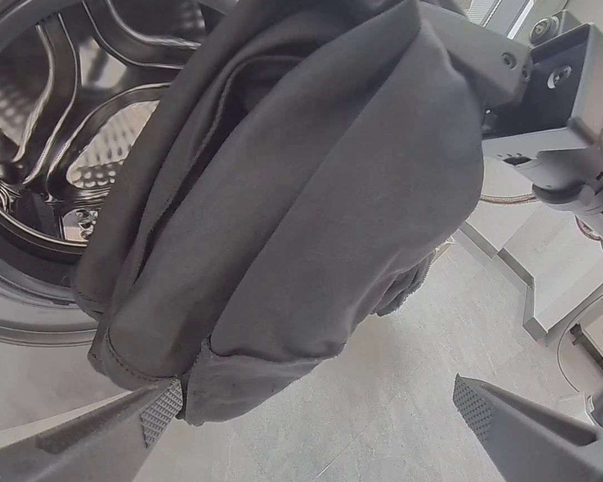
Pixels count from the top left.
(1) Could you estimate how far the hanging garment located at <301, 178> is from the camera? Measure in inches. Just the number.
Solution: 4.1
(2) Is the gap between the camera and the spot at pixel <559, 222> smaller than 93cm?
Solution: no
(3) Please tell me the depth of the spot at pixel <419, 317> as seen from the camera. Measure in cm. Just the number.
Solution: 108.8
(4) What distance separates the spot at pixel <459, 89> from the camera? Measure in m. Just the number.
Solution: 0.094
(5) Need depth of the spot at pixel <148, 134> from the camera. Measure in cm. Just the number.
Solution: 11.8
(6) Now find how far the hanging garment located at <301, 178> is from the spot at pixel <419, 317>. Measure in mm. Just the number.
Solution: 1138
